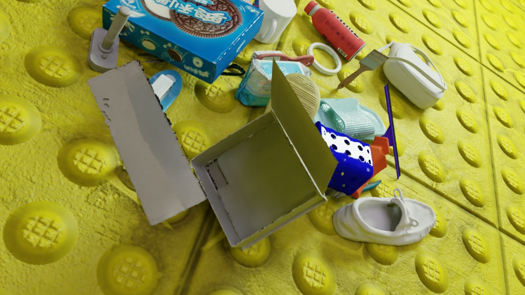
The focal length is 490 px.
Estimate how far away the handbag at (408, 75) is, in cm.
132.2
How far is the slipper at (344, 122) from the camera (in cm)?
103.5
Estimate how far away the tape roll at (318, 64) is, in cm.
118.7
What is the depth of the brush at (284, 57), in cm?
109.0
